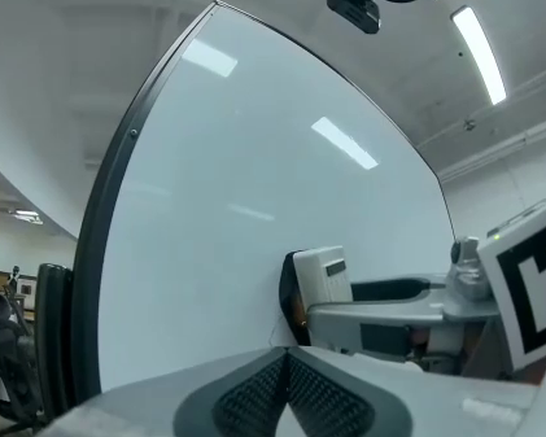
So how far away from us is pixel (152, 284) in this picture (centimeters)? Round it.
Pixel (152, 284) sits about 12 cm away.
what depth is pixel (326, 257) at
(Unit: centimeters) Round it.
15 cm or so.
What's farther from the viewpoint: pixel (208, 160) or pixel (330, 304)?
The more distant is pixel (208, 160).
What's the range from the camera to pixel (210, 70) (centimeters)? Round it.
21 cm, roughly.
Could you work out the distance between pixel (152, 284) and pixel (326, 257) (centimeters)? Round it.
About 13 cm apart.
